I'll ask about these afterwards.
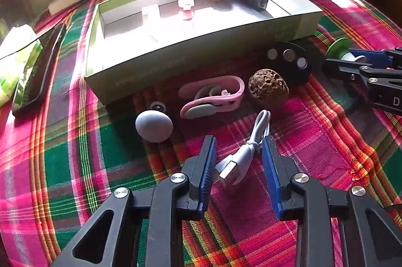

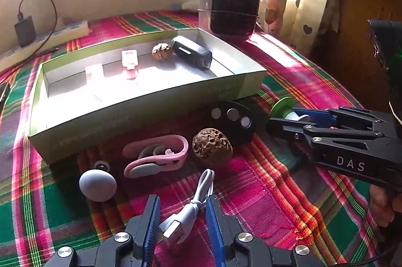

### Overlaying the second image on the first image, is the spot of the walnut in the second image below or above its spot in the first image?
Below.

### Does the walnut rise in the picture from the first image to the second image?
No.

